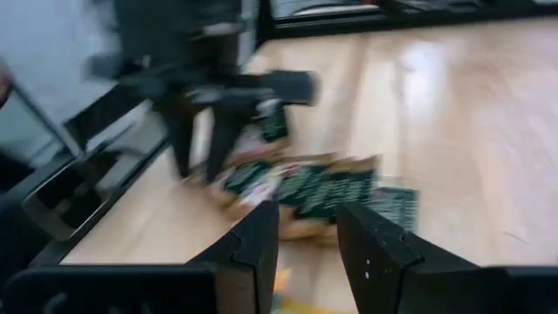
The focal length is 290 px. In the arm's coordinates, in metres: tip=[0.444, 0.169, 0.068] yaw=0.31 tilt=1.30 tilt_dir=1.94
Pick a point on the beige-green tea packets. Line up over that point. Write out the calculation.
Beige-green tea packets: pixel (314, 187)
Spot straight below the gripper: (328, 298)
Offset right in the image ≈ 0.000 m
Offset up in the image ≈ 0.066 m
Image right, in the arm's axes = (cos(yaw), sin(yaw)) = (cos(0.31), sin(0.31)) = (0.952, 0.305)
Image up, in the arm's axes = (-sin(yaw), cos(yaw)) = (-0.305, 0.952)
Move = offset right × image right + offset up × image up = 0.000 × (0.952, 0.305) + 0.066 × (-0.305, 0.952) = (-0.020, 0.063) m
Goal = tip + move = (0.444, 0.169) + (-0.020, 0.063) = (0.424, 0.232) m
Length of the move = √((-0.020)² + 0.063²) = 0.066 m
Lined up before moving (within 0.02 m)? 0.066 ≥ 0.02, so no
